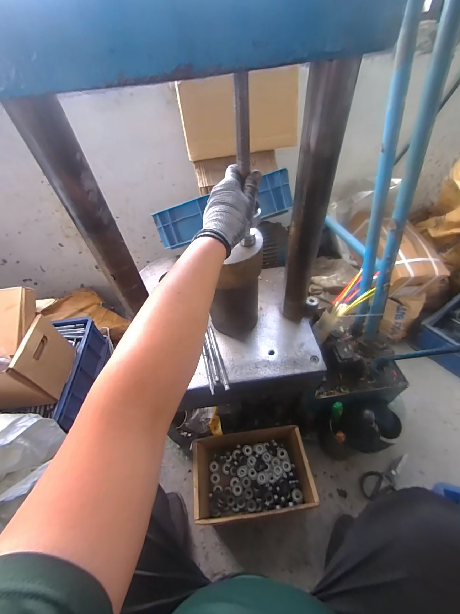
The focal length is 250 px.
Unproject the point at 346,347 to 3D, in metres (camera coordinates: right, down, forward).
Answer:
(0.332, 0.115, 0.701)

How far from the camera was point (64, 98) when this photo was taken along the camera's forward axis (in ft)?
2.263

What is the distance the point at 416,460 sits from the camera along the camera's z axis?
799 millimetres

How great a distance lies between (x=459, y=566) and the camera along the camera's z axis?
33.1cm

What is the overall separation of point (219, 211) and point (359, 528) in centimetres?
59.4

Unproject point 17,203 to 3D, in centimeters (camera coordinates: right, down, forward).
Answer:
(-82.7, -40.4, 95.9)

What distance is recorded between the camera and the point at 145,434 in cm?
22.5

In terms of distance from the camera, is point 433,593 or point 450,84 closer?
point 433,593

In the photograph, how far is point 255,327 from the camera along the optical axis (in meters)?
0.665

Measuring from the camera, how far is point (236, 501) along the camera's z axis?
0.729m

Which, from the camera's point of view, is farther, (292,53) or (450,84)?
(450,84)

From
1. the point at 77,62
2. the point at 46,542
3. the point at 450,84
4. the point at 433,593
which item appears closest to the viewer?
the point at 46,542

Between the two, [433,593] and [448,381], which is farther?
[448,381]

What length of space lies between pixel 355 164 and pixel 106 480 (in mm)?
1195

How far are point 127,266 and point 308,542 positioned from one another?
884 mm

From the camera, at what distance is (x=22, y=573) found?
5.96 inches

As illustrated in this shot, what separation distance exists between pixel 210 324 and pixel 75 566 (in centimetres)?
52.7

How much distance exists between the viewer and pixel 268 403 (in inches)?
36.18

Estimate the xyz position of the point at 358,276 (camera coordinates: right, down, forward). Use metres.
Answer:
(0.340, -0.080, 0.650)

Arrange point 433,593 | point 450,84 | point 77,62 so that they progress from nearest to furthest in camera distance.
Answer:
point 77,62 → point 433,593 → point 450,84

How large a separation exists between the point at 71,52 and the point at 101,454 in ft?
1.220

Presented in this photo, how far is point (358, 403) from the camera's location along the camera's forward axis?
27.54 inches
